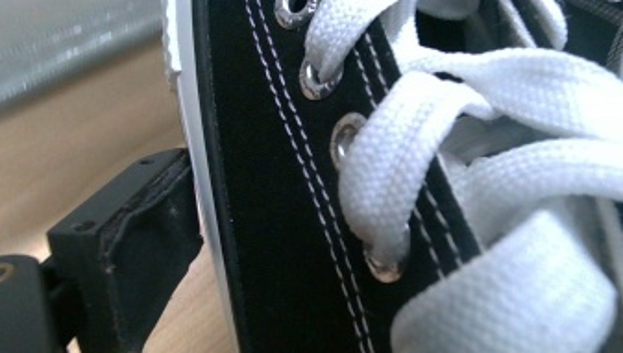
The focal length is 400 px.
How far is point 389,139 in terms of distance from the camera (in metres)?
0.060

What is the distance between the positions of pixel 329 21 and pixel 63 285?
62mm

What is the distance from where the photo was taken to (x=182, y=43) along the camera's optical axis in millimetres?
84

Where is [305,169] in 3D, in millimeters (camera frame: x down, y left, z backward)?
(-1, 1, -73)

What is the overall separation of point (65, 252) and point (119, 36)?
17.6cm

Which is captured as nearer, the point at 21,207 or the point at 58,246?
the point at 58,246

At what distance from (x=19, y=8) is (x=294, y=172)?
21.2 cm

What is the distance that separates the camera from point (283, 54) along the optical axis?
7.5 centimetres

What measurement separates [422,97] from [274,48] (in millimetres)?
31

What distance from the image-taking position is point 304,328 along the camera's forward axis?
7.3cm

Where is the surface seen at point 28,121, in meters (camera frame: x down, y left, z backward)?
(-0.025, 0.128, -0.191)

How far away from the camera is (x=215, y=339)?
0.172 meters

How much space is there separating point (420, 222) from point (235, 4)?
5.5 centimetres

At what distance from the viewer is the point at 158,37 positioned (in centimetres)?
21.8

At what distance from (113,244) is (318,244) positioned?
0.114 ft

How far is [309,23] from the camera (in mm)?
72

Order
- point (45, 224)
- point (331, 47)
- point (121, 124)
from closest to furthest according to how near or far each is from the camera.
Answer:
point (331, 47), point (45, 224), point (121, 124)

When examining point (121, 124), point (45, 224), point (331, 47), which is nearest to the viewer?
point (331, 47)

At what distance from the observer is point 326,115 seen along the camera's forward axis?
2.78 inches

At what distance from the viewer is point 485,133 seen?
6.3 cm

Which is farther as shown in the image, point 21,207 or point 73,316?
point 21,207

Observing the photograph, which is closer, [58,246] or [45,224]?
[58,246]

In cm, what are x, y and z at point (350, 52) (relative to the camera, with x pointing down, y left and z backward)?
(-2.1, -0.7, -6.8)
